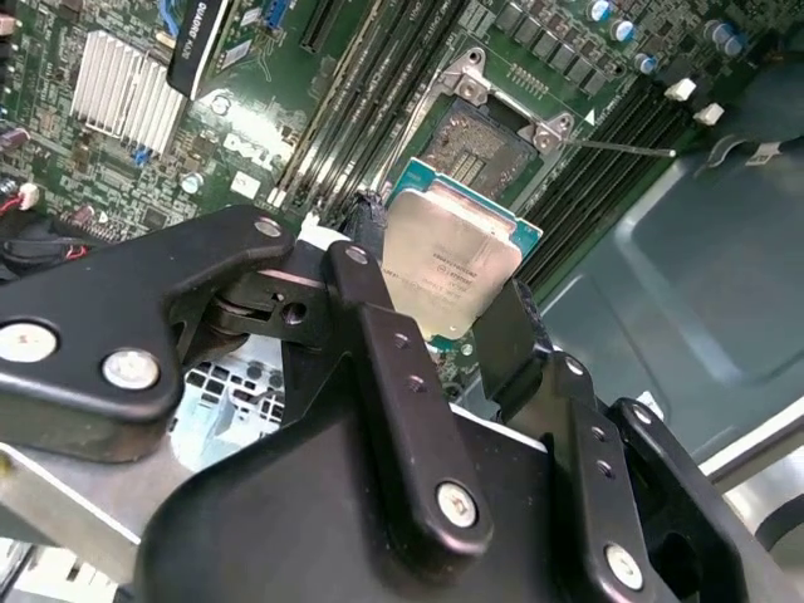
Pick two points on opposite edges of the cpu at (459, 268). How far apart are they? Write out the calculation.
True span ≈ 4.2 cm
Opposite edges: (386, 226), (499, 292)
Apparent span = sqrt((499 - 386)^2 + (292 - 226)^2) = 131 px
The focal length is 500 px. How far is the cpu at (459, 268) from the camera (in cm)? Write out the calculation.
Distance from the camera = focal length * true span / apparent span = 500 * 4.2 / 131 = 16.0 cm
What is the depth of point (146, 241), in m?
0.085
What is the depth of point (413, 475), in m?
0.064
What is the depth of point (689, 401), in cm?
19.5
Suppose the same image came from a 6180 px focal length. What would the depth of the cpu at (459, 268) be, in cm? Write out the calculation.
Distance from the camera = focal length * true span / apparent span = 6180 * 4.2 / 131 = 198.1 cm
